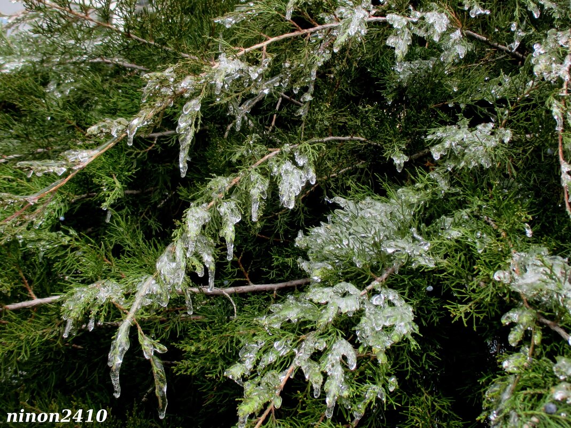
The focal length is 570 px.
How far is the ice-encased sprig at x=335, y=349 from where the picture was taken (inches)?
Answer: Around 18.1 inches.
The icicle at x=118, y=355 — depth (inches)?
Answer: Around 19.5 inches.
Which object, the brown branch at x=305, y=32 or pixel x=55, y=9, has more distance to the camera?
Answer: Pixel x=55, y=9.
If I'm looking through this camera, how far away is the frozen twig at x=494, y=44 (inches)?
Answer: Around 24.9 inches.
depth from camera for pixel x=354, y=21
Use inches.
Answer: Around 21.5 inches.
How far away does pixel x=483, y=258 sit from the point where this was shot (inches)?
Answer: Around 18.6 inches.
